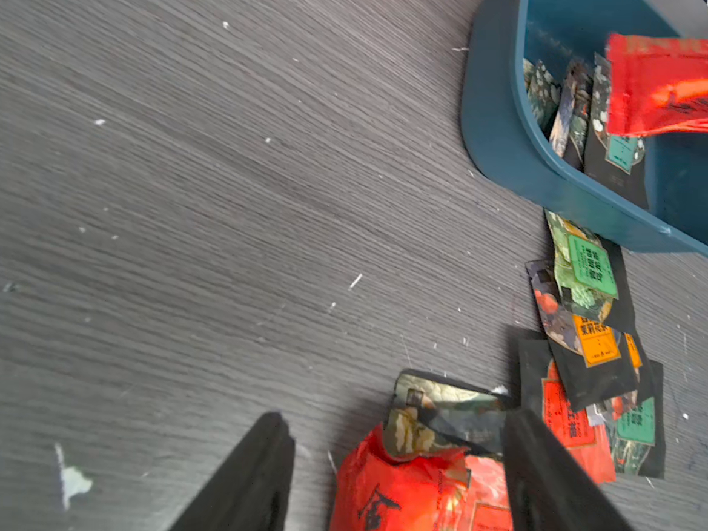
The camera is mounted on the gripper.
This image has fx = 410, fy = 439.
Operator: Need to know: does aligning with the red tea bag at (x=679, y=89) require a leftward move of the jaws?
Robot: no
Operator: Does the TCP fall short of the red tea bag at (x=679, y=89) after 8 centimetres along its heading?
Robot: yes
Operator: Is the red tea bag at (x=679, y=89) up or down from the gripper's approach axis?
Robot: up
